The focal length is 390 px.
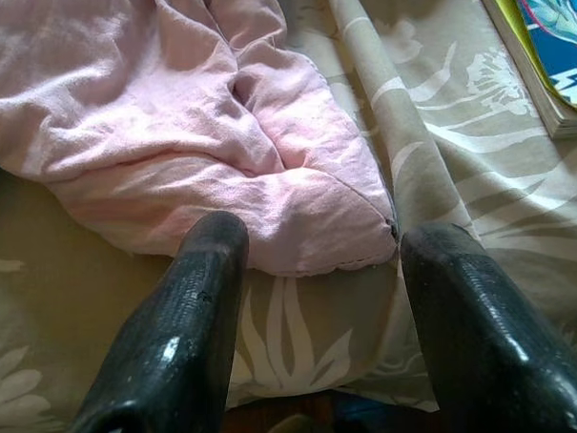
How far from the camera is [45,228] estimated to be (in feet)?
0.64

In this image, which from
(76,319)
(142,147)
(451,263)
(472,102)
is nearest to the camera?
(451,263)

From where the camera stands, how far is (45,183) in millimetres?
161

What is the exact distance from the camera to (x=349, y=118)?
0.20m

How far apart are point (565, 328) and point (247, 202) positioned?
0.687ft

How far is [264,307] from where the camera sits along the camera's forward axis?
196mm

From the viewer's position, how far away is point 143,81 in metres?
0.19

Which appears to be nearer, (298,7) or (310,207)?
(310,207)

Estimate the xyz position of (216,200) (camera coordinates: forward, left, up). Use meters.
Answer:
(0.152, 0.028, 0.006)

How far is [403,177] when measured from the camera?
0.637 ft

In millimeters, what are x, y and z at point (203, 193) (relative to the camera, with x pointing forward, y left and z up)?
(152, 33, 9)

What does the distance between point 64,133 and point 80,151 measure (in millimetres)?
11

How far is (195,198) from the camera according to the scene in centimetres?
15.1

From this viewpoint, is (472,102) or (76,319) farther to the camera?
(472,102)

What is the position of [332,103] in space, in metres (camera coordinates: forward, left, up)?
(0.207, -0.024, 0.061)

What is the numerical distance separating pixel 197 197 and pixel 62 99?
75 millimetres

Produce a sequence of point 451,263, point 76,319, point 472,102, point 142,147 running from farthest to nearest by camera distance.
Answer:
point 472,102, point 76,319, point 142,147, point 451,263

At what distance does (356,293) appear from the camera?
7.73 inches

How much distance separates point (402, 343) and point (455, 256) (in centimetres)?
15.0

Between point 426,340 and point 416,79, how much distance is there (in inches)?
7.90

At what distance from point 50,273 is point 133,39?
12.4cm

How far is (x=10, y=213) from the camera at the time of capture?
0.645 feet

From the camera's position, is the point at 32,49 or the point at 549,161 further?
the point at 549,161
